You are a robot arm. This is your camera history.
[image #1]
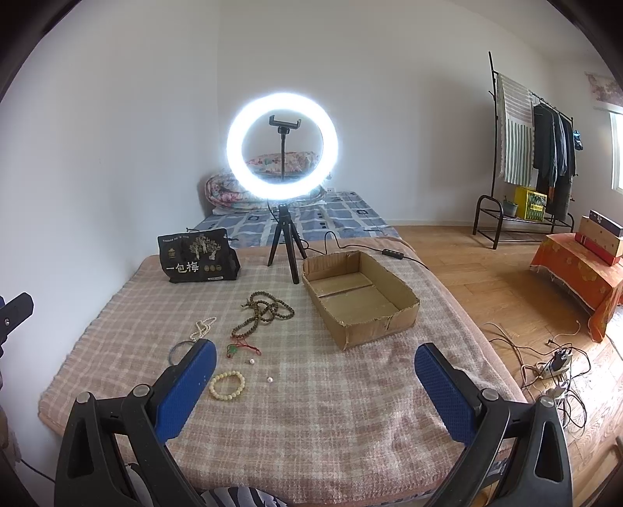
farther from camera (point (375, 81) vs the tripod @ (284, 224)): point (375, 81)
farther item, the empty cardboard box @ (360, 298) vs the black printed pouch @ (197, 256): black printed pouch
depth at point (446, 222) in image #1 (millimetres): 1973
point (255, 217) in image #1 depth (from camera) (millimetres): 1250
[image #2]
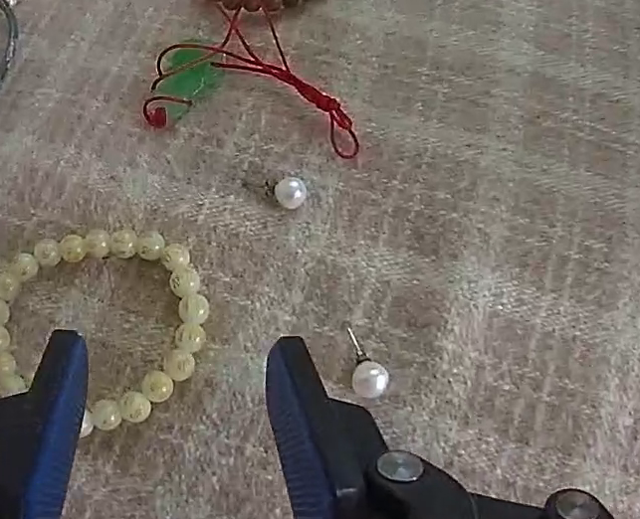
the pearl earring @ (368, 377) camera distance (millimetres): 146
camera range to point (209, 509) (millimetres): 136
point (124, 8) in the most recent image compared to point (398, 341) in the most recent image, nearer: point (398, 341) in the most recent image
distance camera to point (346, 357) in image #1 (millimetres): 392
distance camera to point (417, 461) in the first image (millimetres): 211
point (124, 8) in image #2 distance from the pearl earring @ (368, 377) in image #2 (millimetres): 147
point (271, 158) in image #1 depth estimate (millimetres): 1265
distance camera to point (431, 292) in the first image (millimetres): 532
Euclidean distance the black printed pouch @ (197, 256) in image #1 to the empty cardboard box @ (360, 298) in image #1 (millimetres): 453
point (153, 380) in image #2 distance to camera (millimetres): 144
